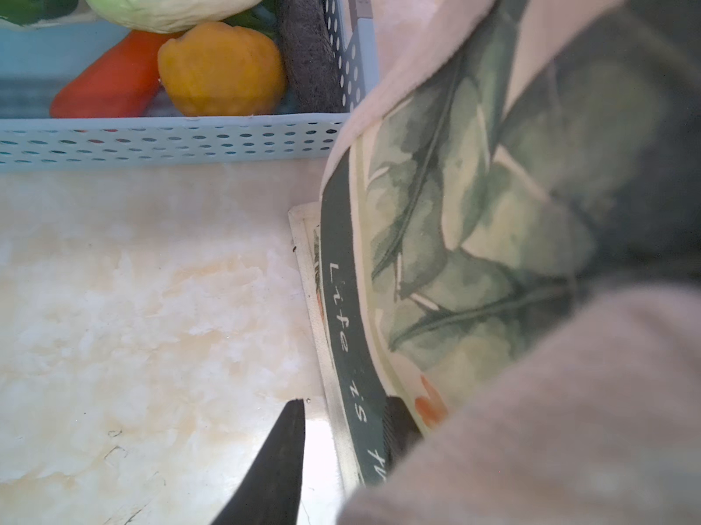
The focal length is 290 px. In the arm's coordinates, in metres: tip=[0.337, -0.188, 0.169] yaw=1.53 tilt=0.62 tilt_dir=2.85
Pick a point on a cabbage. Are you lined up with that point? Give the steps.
Cabbage: at (145, 20)
Spot straight below the gripper: (305, 340)
Gap right in the image ≈ -0.111 m
Gap up in the image ≈ 0.204 m
Image right, in the arm's axes = (cos(yaw), sin(yaw)) = (cos(1.53), sin(1.53)) = (0.041, 0.999)
Image up, in the arm's axes = (-sin(yaw), cos(yaw)) = (-0.999, 0.041)
Move = gap right * image right + gap up * image up = -0.111 * (0.041, 0.999) + 0.204 * (-0.999, 0.041) = (-0.208, -0.103) m
New position = tip + move = (0.337, -0.188) + (-0.208, -0.103) = (0.129, -0.291) m
Distance to move = sqrt((-0.208)^2 + (-0.103)^2) = 0.232 m
Lined up (within 0.02 m)? 0.232 >= 0.02, so no
